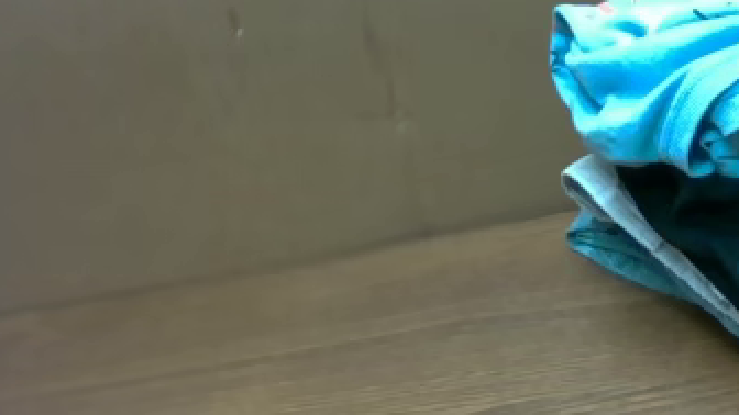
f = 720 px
Point (533, 354) is how far from point (36, 211)?
A) 509 mm
B) 2059 mm
C) 1293 mm
D) 811 mm
=> A)
Depth reading at point (533, 354)?
A) 203 mm
B) 439 mm
=> B)
Need the closer of point (36, 211) and point (513, 108) to the camera.
A) point (36, 211)
B) point (513, 108)
=> B)
What is the distance between point (225, 110) and point (513, 108), measured point to point?
A) 531 mm
B) 2520 mm
C) 1157 mm
D) 244 mm
=> D)
Could you tell me how far apart point (25, 402) and point (155, 167) really are?
A) 219 mm
B) 149 mm
C) 322 mm
=> A)
Which is nearer to us in this shot, point (25, 402) or point (199, 273)?
A) point (25, 402)
B) point (199, 273)
=> A)
Tell me how far into the scene point (225, 110) sits, measured from the camera.
A) 637 mm
B) 421 mm
=> A)
